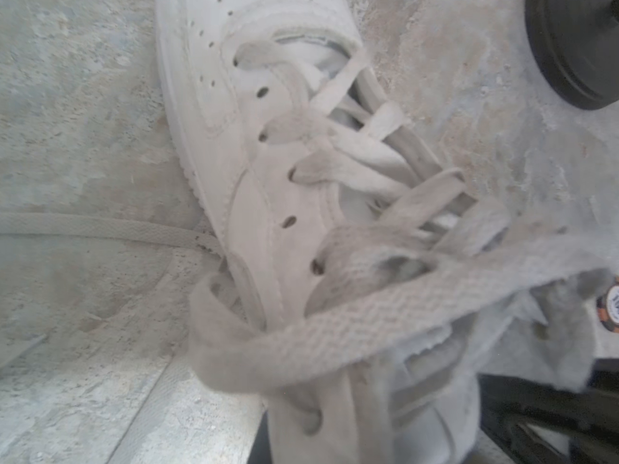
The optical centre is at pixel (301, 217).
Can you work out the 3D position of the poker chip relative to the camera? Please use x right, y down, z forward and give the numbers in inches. [9.5, 1.8, 9.2]
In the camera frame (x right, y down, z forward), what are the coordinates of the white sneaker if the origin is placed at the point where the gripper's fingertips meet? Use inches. [-0.3, -3.8, 0.5]
